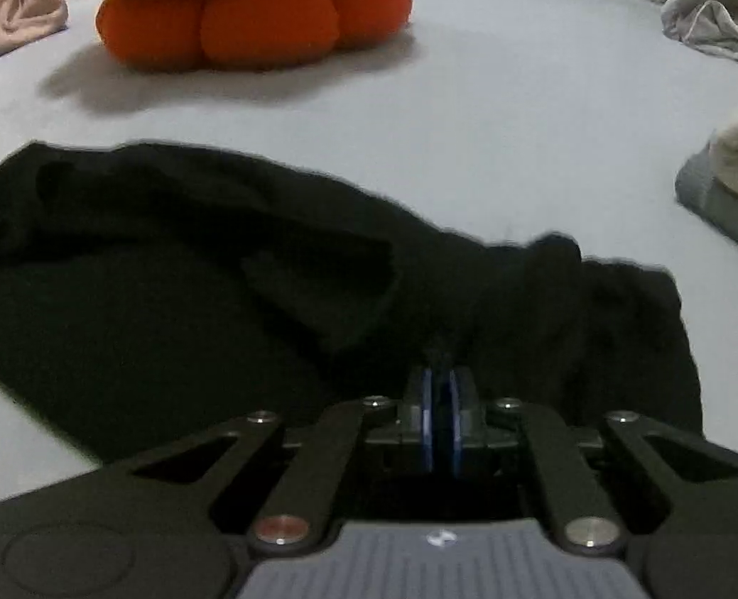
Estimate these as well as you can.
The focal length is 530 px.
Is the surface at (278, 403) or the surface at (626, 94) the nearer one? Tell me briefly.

It's the surface at (278, 403).

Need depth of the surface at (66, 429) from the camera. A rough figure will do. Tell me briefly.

It's roughly 6 inches from the lens.

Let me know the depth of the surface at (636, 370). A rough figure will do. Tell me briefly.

Somewhere near 6 inches.

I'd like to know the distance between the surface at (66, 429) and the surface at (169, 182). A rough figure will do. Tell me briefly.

It's about 4 inches.

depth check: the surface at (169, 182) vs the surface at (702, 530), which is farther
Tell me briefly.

The surface at (169, 182).

